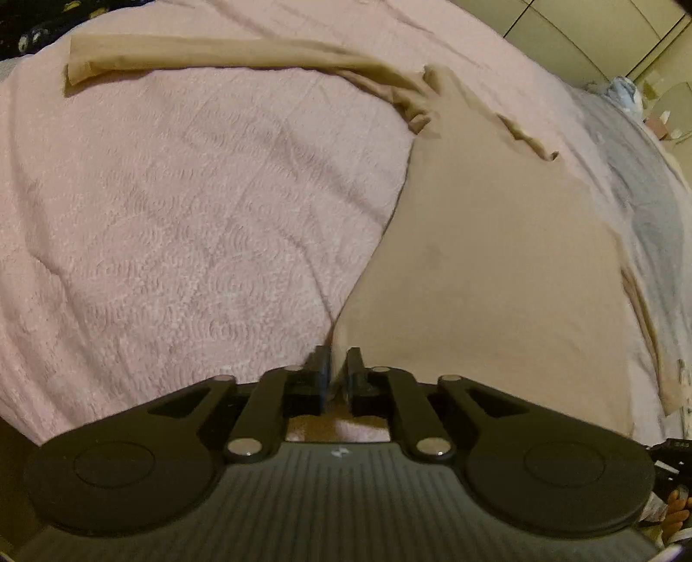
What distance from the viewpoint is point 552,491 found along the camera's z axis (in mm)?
40

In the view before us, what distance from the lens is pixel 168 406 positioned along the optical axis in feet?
0.243

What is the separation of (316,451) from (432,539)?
3.1cm

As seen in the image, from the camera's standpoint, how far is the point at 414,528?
3.9cm

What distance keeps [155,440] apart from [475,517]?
0.065 meters

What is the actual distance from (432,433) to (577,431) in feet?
0.120

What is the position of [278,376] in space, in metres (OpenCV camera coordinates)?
(-0.020, 0.032, 0.098)

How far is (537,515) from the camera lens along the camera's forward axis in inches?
1.39

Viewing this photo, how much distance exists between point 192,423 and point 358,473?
0.131ft

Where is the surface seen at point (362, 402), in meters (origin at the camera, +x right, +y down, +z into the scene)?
(0.007, 0.040, 0.098)

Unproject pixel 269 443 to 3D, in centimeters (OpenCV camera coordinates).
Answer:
(-1.5, 3.6, 6.2)

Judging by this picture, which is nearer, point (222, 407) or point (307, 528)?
point (307, 528)

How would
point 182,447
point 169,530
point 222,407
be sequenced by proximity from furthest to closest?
point 222,407
point 182,447
point 169,530

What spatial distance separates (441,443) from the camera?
0.060m

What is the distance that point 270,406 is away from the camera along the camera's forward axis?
7.8 centimetres

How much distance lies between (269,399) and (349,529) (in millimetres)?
48

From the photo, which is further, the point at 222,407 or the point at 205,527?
the point at 222,407

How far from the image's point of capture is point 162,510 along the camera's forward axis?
0.038 meters

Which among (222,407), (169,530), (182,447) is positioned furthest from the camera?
(222,407)

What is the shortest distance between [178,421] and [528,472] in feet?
0.255

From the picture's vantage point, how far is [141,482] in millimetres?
43

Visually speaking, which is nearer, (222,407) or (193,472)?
(193,472)

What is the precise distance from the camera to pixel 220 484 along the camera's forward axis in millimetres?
48
